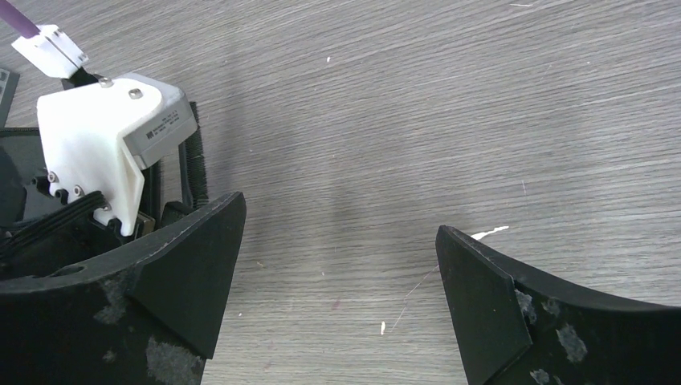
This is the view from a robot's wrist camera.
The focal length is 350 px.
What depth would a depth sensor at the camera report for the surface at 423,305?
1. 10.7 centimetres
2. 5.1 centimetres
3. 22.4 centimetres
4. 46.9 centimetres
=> 3. 22.4 centimetres
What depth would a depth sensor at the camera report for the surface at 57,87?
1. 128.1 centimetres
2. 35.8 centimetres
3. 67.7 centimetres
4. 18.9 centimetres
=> 2. 35.8 centimetres
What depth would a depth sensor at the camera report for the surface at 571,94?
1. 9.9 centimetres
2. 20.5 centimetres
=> 2. 20.5 centimetres
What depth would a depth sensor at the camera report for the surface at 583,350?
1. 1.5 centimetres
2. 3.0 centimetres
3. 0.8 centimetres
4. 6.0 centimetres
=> 4. 6.0 centimetres
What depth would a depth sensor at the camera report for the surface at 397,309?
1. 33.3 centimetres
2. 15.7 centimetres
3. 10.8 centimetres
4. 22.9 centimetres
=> 4. 22.9 centimetres
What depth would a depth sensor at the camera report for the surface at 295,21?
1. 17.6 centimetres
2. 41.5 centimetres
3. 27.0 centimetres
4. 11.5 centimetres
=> 3. 27.0 centimetres
